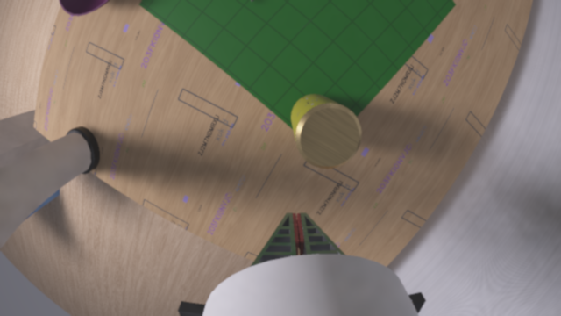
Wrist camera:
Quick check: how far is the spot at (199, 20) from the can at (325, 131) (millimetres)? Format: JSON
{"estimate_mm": 243}

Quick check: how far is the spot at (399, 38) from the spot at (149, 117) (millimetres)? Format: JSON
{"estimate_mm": 402}

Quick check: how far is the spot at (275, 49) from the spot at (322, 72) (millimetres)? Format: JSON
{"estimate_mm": 72}

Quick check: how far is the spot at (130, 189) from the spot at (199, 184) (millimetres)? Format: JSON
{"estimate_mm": 145}

